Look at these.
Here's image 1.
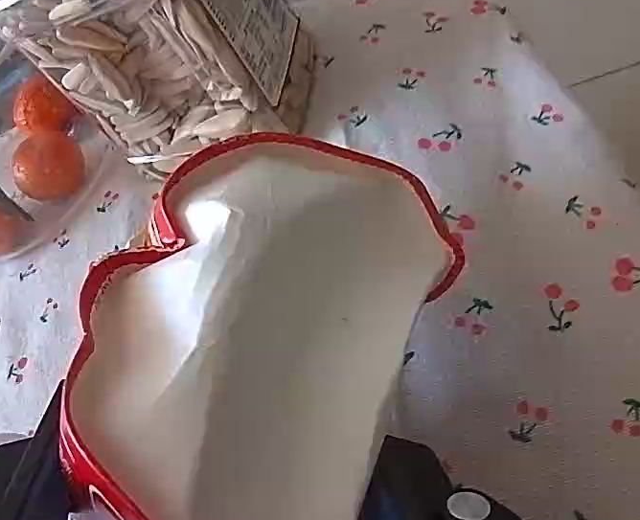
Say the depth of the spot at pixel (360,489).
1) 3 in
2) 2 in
1)

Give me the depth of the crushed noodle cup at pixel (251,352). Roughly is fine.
3 in

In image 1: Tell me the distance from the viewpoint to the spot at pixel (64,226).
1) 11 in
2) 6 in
1)

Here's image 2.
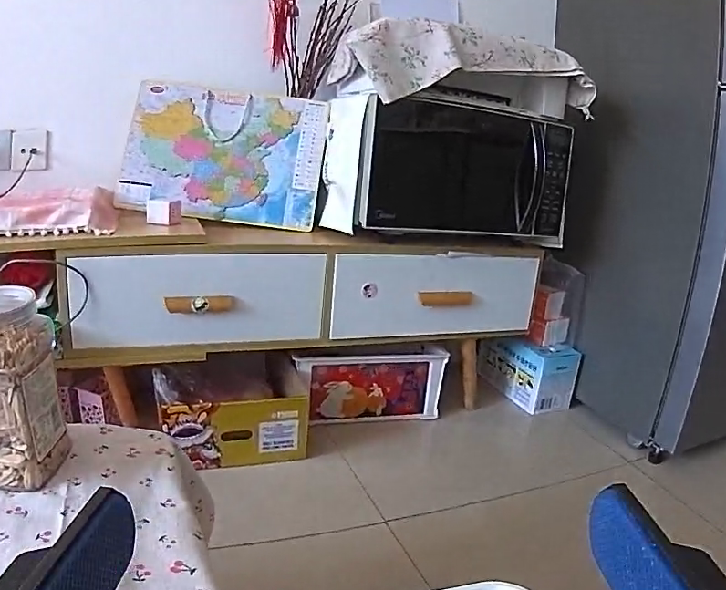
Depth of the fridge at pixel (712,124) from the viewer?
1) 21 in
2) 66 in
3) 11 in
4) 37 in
4)

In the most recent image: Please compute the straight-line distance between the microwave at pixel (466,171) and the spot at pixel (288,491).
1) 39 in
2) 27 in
2)

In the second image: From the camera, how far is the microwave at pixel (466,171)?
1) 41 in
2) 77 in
1)

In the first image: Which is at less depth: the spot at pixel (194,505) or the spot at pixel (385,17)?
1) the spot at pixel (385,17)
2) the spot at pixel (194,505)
2)

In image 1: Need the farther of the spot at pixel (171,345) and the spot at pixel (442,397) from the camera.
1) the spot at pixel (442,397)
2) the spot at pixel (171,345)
1)

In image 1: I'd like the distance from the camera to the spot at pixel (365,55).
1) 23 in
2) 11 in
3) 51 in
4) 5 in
2)

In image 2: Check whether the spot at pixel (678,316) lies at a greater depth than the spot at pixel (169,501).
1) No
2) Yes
2)

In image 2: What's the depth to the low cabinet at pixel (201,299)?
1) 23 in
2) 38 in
2)

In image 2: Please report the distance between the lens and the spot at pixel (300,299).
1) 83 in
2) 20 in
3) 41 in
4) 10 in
3)

